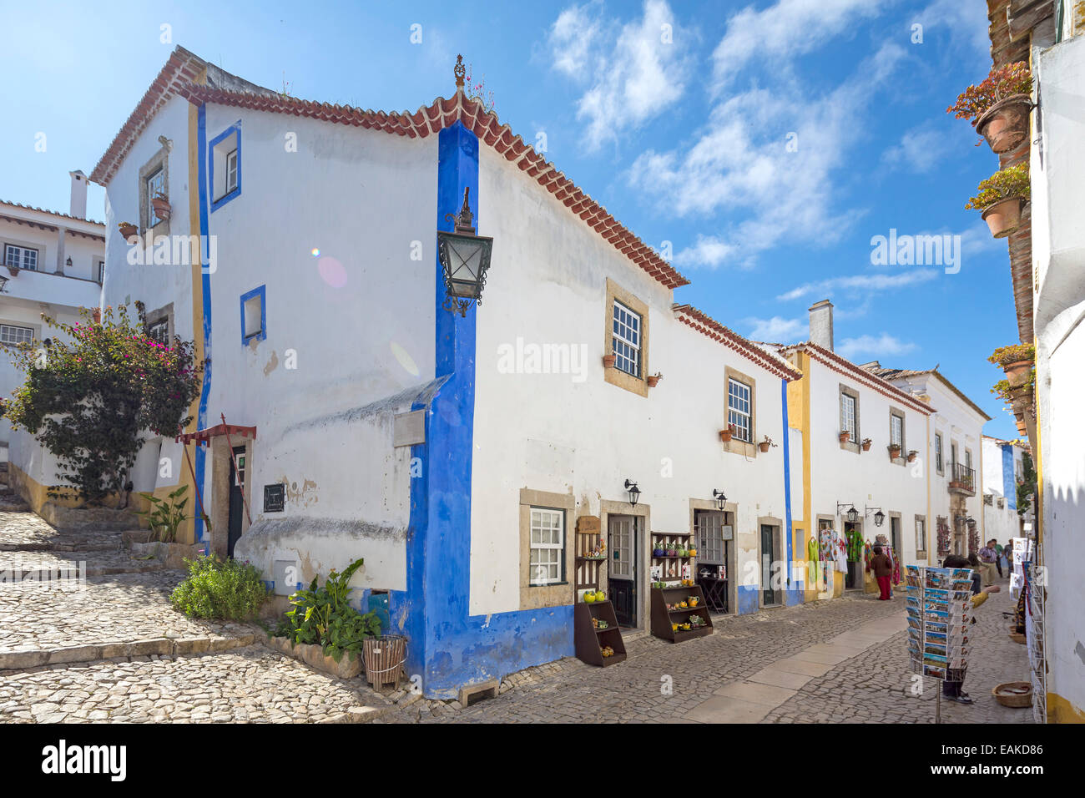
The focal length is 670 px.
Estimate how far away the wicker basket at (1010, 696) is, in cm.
639.1
